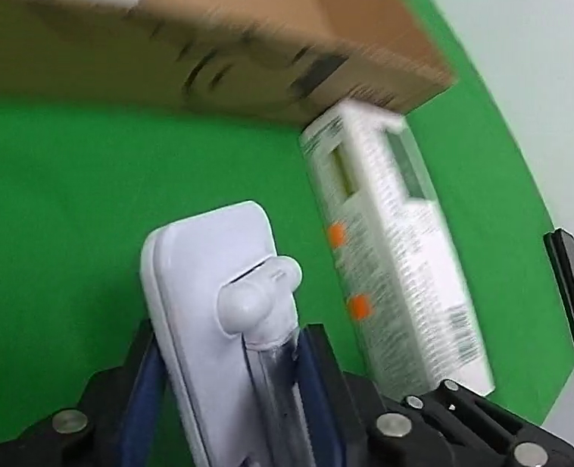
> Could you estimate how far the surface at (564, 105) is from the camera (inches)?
23.1 in
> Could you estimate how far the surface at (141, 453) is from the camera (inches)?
3.2 in
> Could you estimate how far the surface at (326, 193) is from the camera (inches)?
10.1 in
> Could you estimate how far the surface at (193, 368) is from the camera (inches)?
4.0 in
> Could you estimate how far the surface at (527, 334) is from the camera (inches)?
15.2 in
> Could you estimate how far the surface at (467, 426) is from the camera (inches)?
7.0 in
